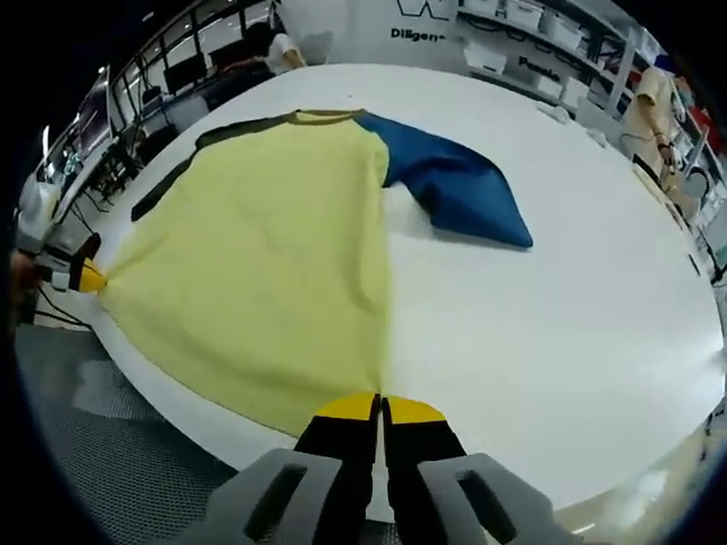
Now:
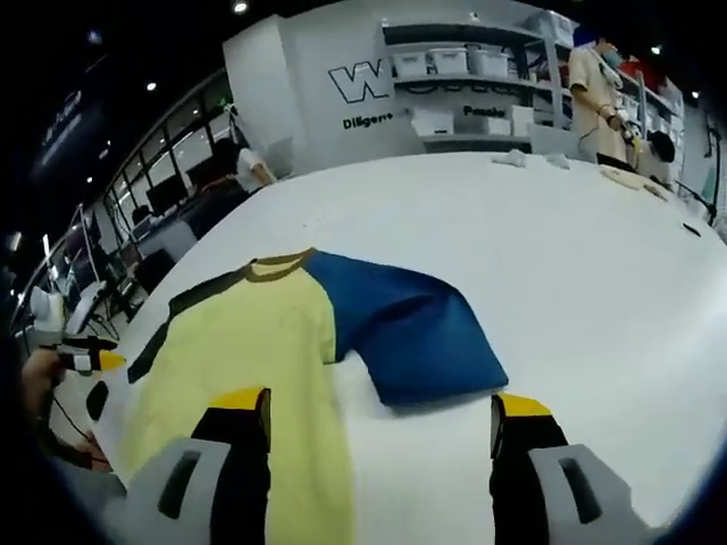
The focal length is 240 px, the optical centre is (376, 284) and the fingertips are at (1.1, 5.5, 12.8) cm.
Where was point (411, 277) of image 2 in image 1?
[457, 147]
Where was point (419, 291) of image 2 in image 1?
[465, 158]
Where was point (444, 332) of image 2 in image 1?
[485, 190]
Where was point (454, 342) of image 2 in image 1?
[493, 198]
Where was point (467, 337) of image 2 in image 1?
[503, 200]
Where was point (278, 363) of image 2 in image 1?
[329, 182]
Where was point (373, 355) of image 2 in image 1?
[422, 188]
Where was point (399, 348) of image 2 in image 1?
[446, 189]
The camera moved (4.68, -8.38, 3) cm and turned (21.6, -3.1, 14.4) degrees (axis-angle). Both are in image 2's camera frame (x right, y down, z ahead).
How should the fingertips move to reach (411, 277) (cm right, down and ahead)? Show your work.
Same point in image 1: (457, 147)
Lens distortion: too large to triangulate
Depth by eye ≈ 28.1 cm
Right of the camera = (x − centre x) × depth / focal length = (411 − 376) × 28.1 / 240 = 4.1 cm
Down from the camera = (y − centre y) × depth / focal length = (277 − 284) × 28.1 / 240 = -0.8 cm
From the fingertips = (right, down, depth) − fingertips = (4.1, -0.8, 28.1) − (1.1, 5.5, 12.8) = (3.0, -6.3, 15.3) cm
Between the fingers? no
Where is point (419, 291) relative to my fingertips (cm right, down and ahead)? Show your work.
Same point in image 1: (465, 158)
Lens distortion: too large to triangulate
Depth by eye ≈ 26.2 cm
Right of the camera = (x − centre x) × depth / focal length = (419 − 376) × 26.2 / 240 = 4.7 cm
Down from the camera = (y − centre y) × depth / focal length = (291 − 284) × 26.2 / 240 = 0.8 cm
From the fingertips = (right, down, depth) − fingertips = (4.7, 0.8, 26.2) − (1.1, 5.5, 12.8) = (3.6, -4.7, 13.4) cm
Between the fingers? no
